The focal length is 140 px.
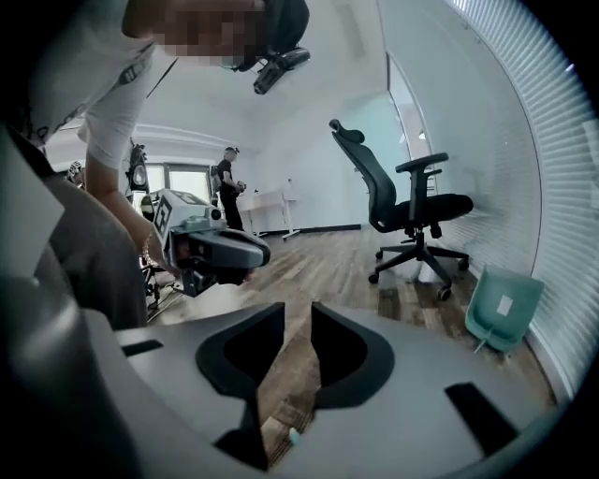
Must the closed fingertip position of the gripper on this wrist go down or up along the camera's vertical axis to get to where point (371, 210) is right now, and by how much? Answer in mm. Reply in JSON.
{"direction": "up", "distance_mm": 201}

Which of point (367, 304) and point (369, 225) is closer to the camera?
point (367, 304)

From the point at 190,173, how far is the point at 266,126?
6.294ft

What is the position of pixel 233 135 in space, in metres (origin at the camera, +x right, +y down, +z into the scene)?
(-1.430, -2.174, 2.537)

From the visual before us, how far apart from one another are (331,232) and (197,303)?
2.18 metres

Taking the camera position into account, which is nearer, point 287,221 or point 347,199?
point 347,199

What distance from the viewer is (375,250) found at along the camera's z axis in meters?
1.28

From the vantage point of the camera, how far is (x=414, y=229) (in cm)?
73.5

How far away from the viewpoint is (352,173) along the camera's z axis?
2.16 metres

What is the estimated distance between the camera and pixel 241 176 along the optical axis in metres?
2.86

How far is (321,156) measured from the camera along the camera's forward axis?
2.33 m

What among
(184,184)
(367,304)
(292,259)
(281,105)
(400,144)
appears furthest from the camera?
(281,105)

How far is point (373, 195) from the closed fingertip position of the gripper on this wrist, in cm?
79.2

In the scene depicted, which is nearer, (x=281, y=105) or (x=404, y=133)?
(x=404, y=133)

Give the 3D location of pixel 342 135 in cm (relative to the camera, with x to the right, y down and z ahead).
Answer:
(28.9, -68.5, 83.0)

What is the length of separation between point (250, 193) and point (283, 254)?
207.4cm

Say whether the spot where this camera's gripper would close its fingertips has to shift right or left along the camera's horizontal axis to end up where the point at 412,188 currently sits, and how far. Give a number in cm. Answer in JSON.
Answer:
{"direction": "right", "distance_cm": 50.5}

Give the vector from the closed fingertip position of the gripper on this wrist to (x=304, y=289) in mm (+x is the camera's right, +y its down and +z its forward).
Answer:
(38, 289, 757)

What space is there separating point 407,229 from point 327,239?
51.51 inches

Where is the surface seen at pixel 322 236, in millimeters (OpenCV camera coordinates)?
(370, 11, 2288)

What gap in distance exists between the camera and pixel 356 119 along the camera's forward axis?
188.5 centimetres

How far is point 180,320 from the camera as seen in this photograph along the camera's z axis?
2.029 feet

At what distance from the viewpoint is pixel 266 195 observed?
2.42 m

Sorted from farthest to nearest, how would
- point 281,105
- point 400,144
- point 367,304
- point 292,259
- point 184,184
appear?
point 281,105 > point 184,184 > point 400,144 > point 292,259 > point 367,304

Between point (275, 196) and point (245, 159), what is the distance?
4.917ft

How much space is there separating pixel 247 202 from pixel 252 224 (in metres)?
0.79

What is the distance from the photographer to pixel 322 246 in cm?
173.2
